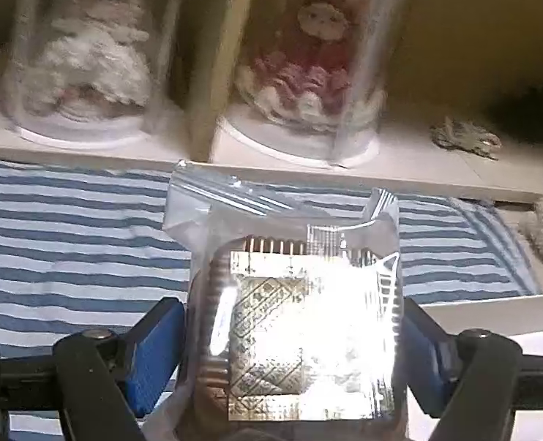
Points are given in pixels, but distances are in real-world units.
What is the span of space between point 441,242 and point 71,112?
0.390 metres

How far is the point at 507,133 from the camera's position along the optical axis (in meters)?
0.799

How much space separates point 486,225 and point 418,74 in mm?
318

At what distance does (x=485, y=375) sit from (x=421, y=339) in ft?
0.097

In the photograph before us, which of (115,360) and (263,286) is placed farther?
(263,286)

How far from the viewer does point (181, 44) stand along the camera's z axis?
1.790ft

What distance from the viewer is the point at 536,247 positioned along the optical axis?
2.000 ft

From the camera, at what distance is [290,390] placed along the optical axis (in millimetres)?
116

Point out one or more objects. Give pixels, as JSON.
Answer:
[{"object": "clear-bagged biscuit pack", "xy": [290, 322]}]

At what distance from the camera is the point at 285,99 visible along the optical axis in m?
0.562

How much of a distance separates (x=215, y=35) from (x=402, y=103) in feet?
1.306

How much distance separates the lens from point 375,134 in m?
0.652

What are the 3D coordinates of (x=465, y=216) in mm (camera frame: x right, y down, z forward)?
(220, -3, 593)

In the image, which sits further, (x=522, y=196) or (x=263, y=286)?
(x=522, y=196)

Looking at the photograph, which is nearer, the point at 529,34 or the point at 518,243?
the point at 518,243

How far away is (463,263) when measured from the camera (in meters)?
0.518

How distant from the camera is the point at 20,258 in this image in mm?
381

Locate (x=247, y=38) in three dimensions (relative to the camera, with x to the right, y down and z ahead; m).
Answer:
(-0.026, -0.195, 0.566)
